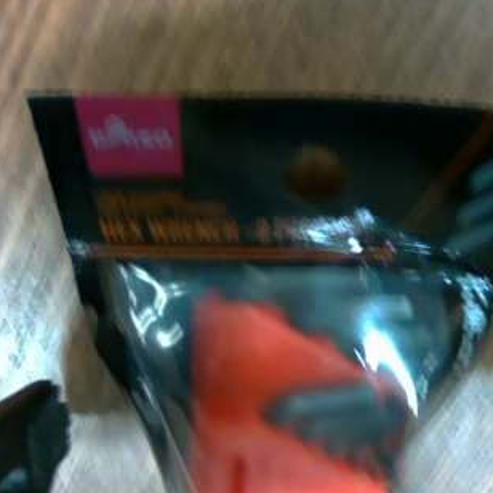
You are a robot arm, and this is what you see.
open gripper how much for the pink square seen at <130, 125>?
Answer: 1.3 cm
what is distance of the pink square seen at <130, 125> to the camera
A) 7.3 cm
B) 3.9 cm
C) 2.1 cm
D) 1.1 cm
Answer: A) 7.3 cm
